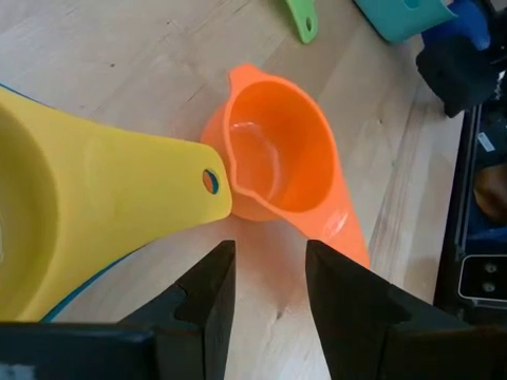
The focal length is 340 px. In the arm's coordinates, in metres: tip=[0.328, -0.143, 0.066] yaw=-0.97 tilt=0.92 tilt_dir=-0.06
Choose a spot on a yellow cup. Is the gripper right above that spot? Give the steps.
Yellow cup: pixel (97, 186)
Where the gripper would land: (169, 271)
Error right in the image: about -0.052 m
Error up in the image: about 0.015 m
Image right, in the arm's axes = (cos(yaw), sin(yaw)) = (cos(-0.97), sin(-0.97)) = (0.565, -0.825)
Image up, in the arm's axes = (-sin(yaw), cos(yaw)) = (0.825, 0.565)
Move = error right * image right + error up * image up = -0.052 * (0.565, -0.825) + 0.015 * (0.825, 0.565) = (-0.017, 0.051) m
Target = tip + move = (0.328, -0.143) + (-0.017, 0.051) = (0.311, -0.092) m
Distance to move = sqrt((-0.017)^2 + 0.051^2) = 0.054 m
Lined up (within 0.02 m)? 0.054 >= 0.02, so no
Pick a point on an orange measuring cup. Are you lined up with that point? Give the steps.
Orange measuring cup: pixel (268, 133)
Where the gripper would land: (169, 271)
Error right in the image: about 0.050 m
Error up in the image: about 0.081 m
Image right, in the arm's axes = (cos(yaw), sin(yaw)) = (cos(-0.97), sin(-0.97)) = (0.565, -0.825)
Image up, in the arm's axes = (-sin(yaw), cos(yaw)) = (0.825, 0.565)
Move = error right * image right + error up * image up = 0.050 * (0.565, -0.825) + 0.081 * (0.825, 0.565) = (0.095, 0.005) m
Target = tip + move = (0.328, -0.143) + (0.095, 0.005) = (0.423, -0.138) m
Distance to move = sqrt(0.095^2 + 0.005^2) = 0.095 m
Lined up (within 0.02 m)? 0.095 >= 0.02, so no
